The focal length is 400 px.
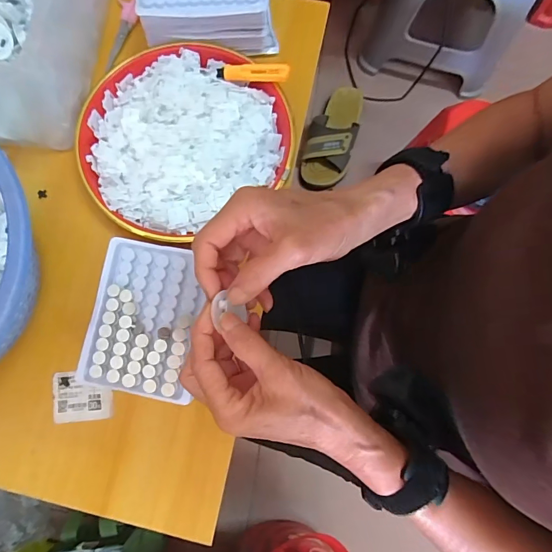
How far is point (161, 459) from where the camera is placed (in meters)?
0.35

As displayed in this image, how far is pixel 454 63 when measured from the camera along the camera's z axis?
1.01 meters

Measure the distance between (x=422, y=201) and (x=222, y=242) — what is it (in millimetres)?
150

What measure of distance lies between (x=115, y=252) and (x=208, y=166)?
13.2 centimetres

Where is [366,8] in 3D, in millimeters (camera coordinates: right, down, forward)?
(214, -668, 1121)

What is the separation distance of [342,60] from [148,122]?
32.47 inches

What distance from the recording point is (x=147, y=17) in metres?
0.42

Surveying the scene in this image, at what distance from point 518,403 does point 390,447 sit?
73 millimetres

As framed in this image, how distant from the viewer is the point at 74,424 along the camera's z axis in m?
0.35

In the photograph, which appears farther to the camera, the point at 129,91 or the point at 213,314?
the point at 129,91

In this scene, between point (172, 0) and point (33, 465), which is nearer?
point (33, 465)

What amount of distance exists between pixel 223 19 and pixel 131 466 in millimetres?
451

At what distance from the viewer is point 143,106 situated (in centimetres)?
42.0

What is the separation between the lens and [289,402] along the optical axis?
23.7 centimetres

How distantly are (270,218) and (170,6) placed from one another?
300 mm

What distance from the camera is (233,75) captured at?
1.457 feet

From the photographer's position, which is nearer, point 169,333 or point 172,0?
point 169,333

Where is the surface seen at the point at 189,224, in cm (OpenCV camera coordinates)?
(-8.9, -5.0, 40.4)

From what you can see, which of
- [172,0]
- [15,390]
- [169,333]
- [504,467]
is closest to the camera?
[504,467]

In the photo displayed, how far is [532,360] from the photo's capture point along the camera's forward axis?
226 mm

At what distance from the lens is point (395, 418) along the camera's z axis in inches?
11.57

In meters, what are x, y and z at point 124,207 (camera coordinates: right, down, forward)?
(-0.153, -0.067, 0.393)

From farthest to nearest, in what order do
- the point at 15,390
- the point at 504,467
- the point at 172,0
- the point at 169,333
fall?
the point at 172,0
the point at 15,390
the point at 169,333
the point at 504,467
